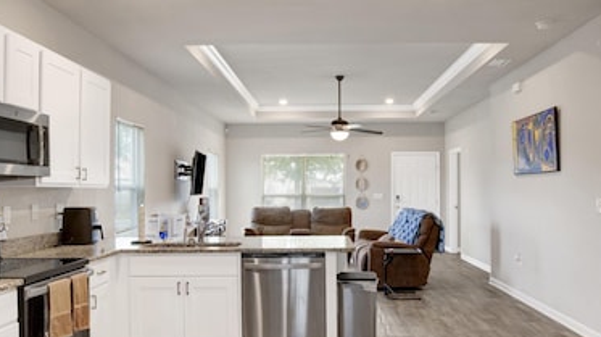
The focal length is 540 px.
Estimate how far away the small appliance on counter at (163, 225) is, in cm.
444.1
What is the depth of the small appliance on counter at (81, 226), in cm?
409.0
